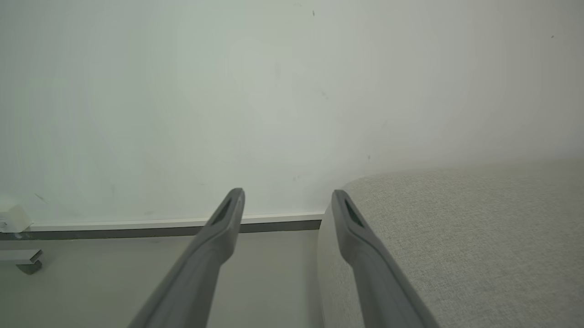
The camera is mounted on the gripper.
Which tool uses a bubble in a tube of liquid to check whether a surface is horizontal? A spirit level
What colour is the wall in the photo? White
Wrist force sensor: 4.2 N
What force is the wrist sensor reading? 4.2 N
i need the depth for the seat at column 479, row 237 Roughly 8.7 inches from the viewpoint.
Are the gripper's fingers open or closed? Open
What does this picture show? Two grey gripper fingers point towards a plain white wall, with a grey floor below and a large pale, fabric-covered piece with a rounded corner on the right.
